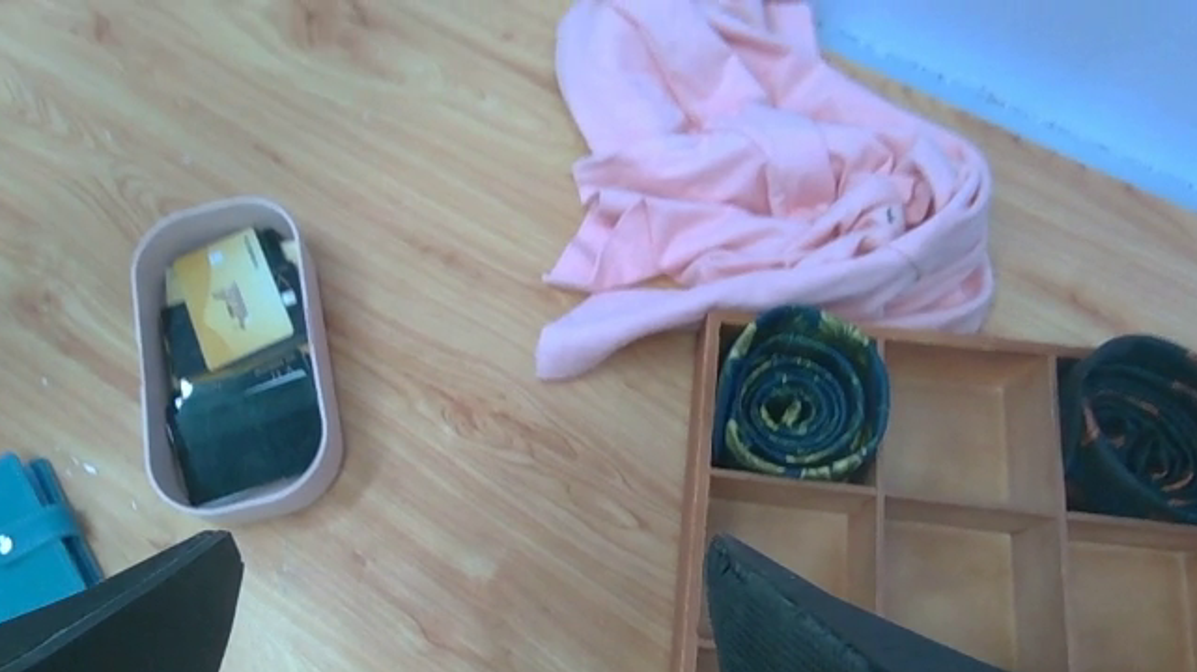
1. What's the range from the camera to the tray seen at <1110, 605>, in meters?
0.389 m.
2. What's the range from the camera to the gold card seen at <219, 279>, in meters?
0.484 m.
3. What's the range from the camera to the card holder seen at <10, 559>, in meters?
0.443 m.
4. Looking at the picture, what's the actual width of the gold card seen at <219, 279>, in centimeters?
5.3 cm.
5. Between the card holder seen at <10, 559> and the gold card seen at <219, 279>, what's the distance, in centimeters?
19.7 cm.
